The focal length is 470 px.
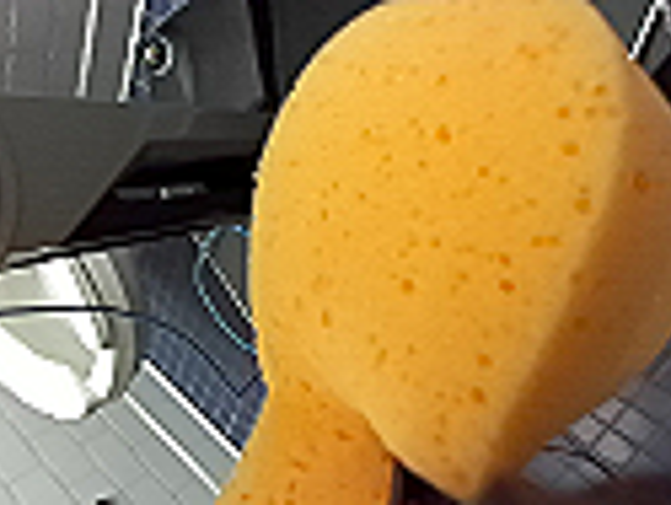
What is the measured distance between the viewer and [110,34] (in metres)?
1.111

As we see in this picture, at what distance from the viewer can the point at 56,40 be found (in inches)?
40.42

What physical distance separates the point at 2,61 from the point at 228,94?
0.628 meters

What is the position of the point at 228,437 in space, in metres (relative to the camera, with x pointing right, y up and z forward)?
(-0.283, -0.493, 1.255)

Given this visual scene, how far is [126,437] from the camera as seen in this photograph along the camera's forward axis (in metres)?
1.184

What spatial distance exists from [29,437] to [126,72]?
2.965 feet

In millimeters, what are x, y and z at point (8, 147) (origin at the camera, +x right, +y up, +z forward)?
(-142, 45, 210)

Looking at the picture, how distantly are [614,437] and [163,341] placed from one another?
1097 millimetres

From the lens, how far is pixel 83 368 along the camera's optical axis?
80.2 cm

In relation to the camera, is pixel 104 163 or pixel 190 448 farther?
pixel 190 448

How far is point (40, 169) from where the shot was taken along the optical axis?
0.802 feet

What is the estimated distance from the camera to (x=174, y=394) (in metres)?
1.334

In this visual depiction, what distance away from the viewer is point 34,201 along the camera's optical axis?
0.242 meters

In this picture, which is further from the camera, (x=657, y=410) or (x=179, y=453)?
(x=179, y=453)

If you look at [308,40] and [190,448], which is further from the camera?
[190,448]

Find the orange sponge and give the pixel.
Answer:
[485, 244]

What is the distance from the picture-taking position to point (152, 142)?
0.300 metres
